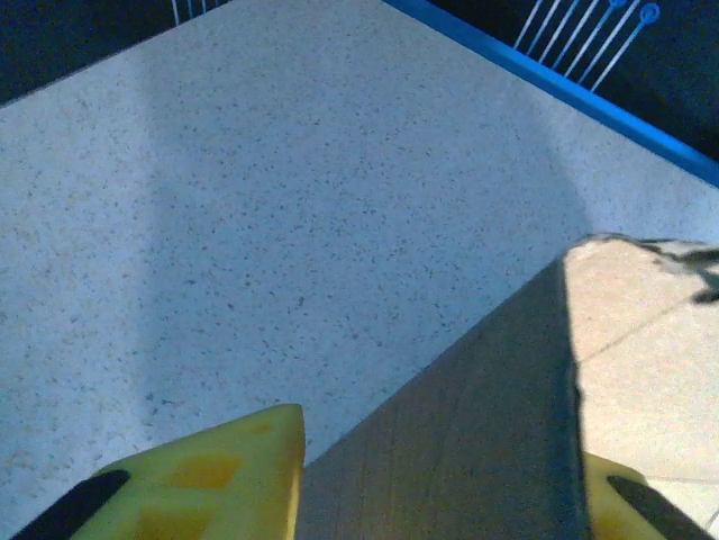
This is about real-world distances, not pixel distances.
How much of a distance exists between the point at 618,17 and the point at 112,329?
0.575 metres

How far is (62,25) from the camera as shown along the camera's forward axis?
34.4 cm

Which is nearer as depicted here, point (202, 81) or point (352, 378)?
point (352, 378)

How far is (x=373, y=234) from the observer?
345mm

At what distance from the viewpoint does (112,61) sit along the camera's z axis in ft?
1.273

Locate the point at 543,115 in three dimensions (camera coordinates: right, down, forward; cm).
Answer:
(20.3, -17.0, 47.9)

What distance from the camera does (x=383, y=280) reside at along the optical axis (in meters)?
0.325

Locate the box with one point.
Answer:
(472, 439)

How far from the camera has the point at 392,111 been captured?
1.409 ft

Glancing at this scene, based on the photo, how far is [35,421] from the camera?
9.18 inches

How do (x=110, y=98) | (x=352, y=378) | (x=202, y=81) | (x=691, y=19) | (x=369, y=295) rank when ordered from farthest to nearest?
1. (x=691, y=19)
2. (x=202, y=81)
3. (x=110, y=98)
4. (x=369, y=295)
5. (x=352, y=378)

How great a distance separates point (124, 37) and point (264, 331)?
0.313 m

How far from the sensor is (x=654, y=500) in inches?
2.28

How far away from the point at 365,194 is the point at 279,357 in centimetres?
15.7

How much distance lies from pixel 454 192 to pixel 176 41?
305 millimetres

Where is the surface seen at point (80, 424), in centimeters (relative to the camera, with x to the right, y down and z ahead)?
(-15.3, 8.5, 23.7)

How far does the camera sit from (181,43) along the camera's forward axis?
1.378 feet

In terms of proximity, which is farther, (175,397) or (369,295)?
(369,295)
